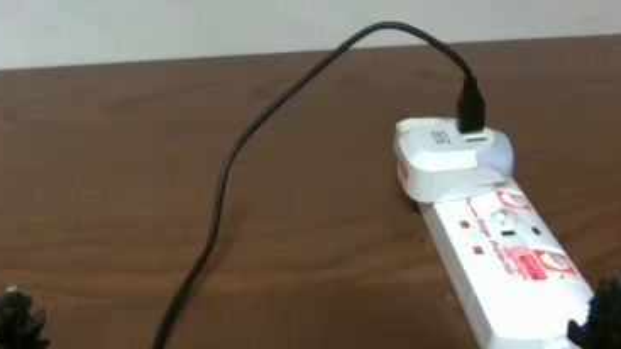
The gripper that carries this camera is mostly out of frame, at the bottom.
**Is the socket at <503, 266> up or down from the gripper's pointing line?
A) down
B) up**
A

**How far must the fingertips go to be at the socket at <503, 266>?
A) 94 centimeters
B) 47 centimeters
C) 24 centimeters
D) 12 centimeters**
C

